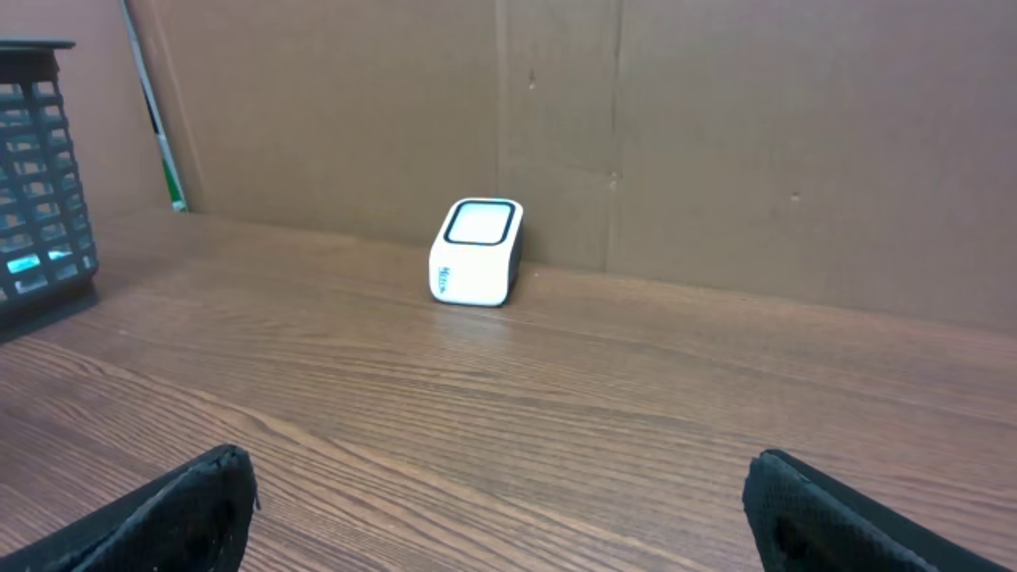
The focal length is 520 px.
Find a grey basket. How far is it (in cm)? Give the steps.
Location: (48, 245)
Opposite edges: (48, 40), (48, 294)
Size in pixels = 294 − 40 = 254 px
Real size ≈ 25.6 cm
Distance = focal length × real size / size in pixels = 520 × 25.6 / 254 = 52.4 cm
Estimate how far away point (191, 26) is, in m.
0.790
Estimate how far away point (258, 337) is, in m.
0.524
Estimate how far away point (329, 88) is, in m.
0.727
